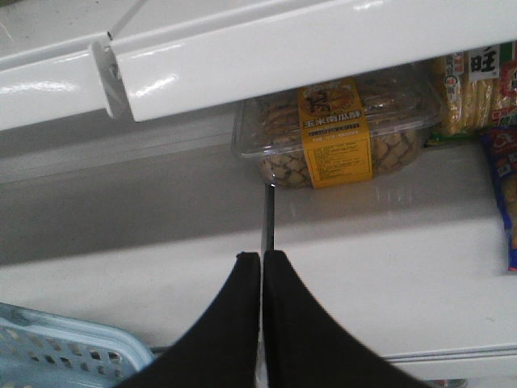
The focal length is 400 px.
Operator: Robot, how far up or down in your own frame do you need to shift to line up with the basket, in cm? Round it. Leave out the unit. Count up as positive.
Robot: -20
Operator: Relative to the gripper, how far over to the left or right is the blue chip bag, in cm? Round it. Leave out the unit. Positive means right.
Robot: 27
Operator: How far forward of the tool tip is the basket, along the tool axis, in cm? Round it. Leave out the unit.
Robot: 18
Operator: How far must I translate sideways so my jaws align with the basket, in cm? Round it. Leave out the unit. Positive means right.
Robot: -18
